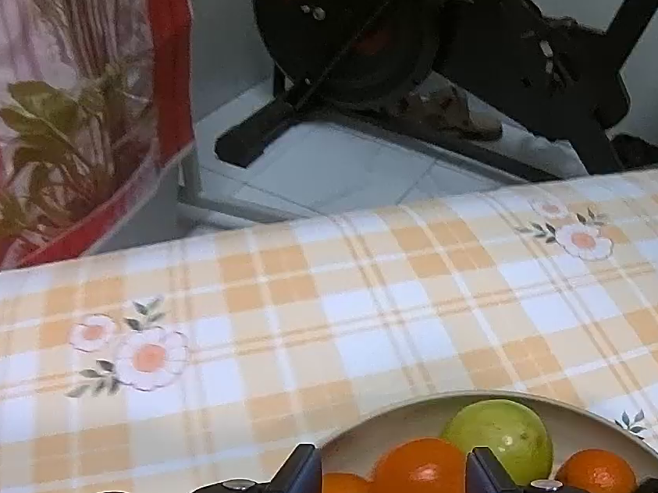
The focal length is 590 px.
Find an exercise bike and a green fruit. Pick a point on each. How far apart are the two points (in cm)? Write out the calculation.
Exercise bike: pixel (356, 16), depth: about 108.7 cm
Green fruit: pixel (499, 425), depth: about 20.4 cm
Gap across the image: about 67.5 cm
Depth gap = 108.7 - 20.4 = 88.3 cm
Total distance = sqrt(gap across the image^2 + depth gap^2) = sqrt(67.5^2 + 88.3^2) = 111.1 cm
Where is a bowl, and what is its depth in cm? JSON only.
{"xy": [352, 449], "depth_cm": 22.0}
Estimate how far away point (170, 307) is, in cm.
29.2
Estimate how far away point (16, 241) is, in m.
0.584
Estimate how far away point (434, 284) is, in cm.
31.9
